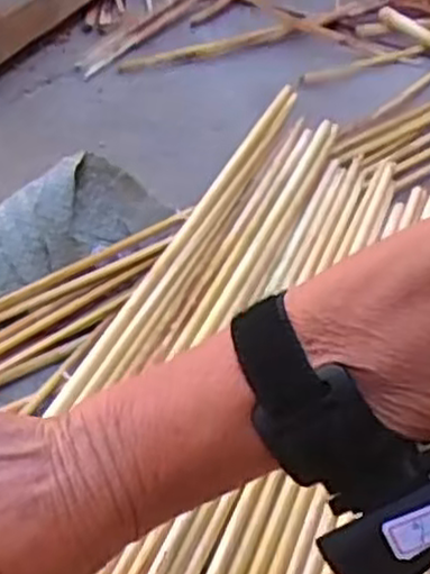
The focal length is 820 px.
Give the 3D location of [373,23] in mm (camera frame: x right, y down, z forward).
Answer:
(145, -247, 823)

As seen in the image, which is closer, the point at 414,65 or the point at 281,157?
the point at 281,157

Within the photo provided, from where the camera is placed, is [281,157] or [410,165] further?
[410,165]

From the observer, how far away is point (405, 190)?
61.5cm

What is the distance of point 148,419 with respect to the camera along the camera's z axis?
28.5cm

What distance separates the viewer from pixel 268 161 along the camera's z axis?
0.552 m

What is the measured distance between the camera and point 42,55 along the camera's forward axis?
69.1cm

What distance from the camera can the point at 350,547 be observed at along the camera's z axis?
0.288 m

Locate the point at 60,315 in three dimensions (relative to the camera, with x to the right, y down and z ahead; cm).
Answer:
(-8.4, 1.5, 44.0)

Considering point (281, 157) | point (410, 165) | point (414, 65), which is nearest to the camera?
point (281, 157)

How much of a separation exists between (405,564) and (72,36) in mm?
569

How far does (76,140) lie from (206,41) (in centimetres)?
19.9

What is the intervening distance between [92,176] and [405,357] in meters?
0.292

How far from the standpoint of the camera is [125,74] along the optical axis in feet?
2.266

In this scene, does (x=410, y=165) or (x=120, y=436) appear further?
(x=410, y=165)

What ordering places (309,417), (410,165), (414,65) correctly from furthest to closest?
(414,65)
(410,165)
(309,417)

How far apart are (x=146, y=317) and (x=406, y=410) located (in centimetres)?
19.8

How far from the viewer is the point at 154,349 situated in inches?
17.01

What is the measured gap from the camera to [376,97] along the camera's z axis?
0.747m

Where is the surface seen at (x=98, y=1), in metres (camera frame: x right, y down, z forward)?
(-0.107, -0.257, 0.756)

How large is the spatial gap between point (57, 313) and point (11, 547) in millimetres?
198

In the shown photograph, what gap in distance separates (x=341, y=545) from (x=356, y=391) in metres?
0.062

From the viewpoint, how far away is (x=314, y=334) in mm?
272
